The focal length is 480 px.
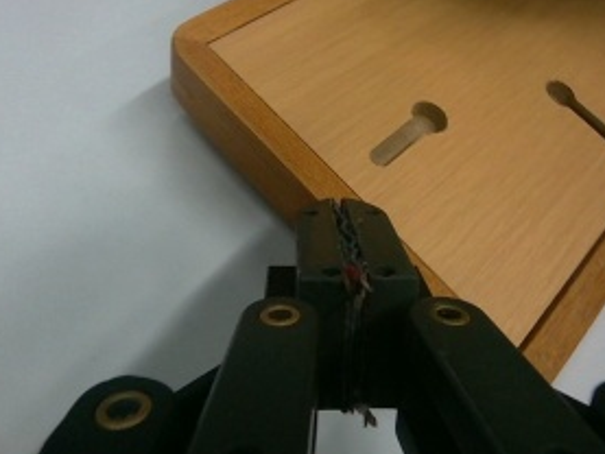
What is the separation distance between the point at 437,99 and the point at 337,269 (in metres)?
0.078

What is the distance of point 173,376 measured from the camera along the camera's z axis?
106 millimetres

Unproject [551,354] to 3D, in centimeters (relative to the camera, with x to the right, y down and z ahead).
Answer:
(5.4, 2.8, 10.3)

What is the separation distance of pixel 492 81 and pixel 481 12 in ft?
0.101

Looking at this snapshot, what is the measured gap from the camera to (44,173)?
0.405ft

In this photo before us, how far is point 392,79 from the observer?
13.2 centimetres

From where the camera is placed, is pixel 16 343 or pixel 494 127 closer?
pixel 16 343

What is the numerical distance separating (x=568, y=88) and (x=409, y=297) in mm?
111

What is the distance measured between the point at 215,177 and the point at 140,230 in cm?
2.5

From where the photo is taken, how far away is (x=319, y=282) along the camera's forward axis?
0.073 m

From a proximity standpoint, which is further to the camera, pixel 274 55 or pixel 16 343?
pixel 274 55

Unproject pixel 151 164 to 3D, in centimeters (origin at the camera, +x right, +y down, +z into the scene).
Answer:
(-4.2, -1.7, 13.0)

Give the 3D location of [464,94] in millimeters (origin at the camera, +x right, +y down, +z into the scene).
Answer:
(46, -38, 135)

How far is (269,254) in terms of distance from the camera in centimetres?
12.4

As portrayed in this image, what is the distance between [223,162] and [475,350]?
92 mm

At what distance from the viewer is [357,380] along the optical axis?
7.5cm

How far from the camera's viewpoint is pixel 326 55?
0.132 metres

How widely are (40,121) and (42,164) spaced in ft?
0.049

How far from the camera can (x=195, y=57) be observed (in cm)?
12.3

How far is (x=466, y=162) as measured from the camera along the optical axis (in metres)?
0.124

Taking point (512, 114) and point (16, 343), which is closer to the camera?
point (16, 343)
